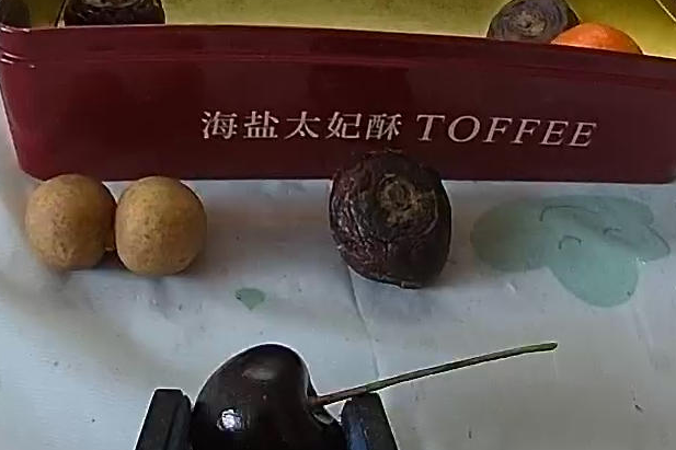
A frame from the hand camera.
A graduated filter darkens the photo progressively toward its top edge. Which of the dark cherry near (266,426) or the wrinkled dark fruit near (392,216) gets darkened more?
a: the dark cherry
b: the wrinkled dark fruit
b

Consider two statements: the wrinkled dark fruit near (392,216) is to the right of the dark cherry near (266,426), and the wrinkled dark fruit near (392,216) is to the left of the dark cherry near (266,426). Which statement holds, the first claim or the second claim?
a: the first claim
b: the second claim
a

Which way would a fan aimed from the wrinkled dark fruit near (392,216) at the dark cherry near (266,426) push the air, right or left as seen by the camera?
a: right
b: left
b

